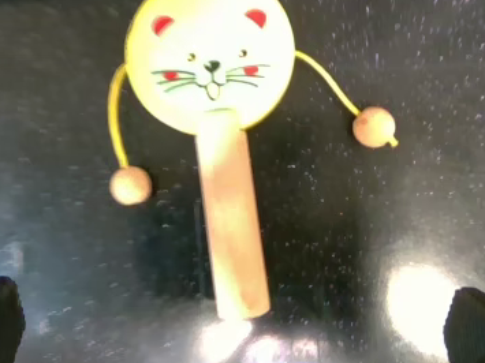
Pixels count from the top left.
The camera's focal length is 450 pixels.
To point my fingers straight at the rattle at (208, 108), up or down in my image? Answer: Move the hand up.
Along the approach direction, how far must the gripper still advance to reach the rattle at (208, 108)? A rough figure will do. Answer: 38 mm from the fingertips.
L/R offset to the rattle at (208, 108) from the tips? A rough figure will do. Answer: Estimate: 8 mm left.
